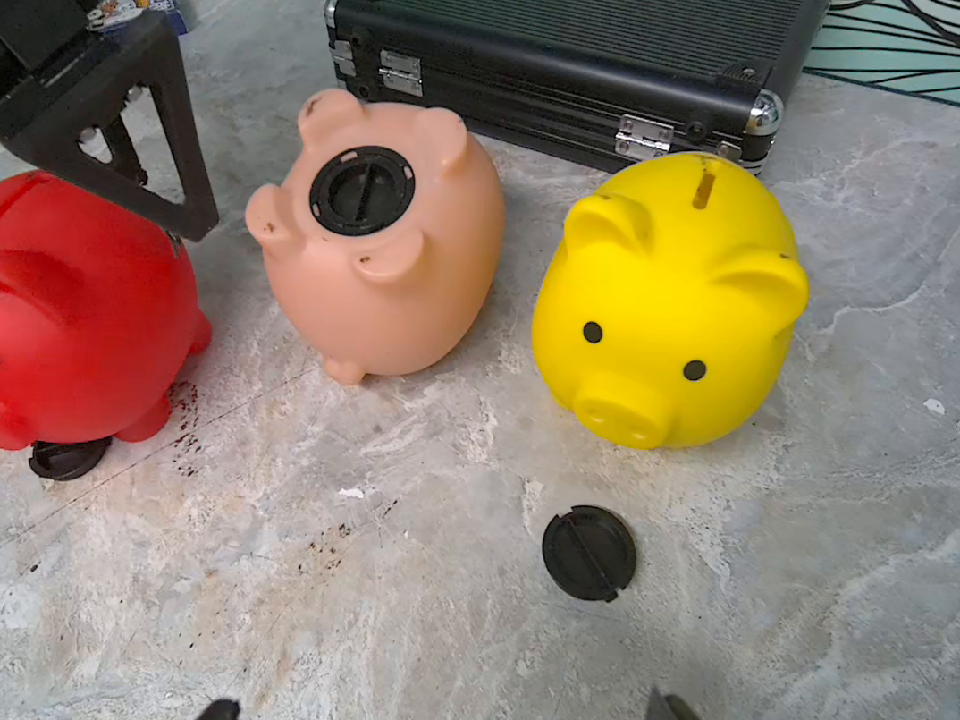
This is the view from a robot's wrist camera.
Side to side, the width of the peach pig at x=392, y=292 is about 3.9 in.
Relative to the camera, the red pig at x=39, y=301 sits at a depth of 9.1 in.
The physical width of the loose plug comes out to 1.5 in.
The picture puts the loose plug at a depth of 9.9 in.
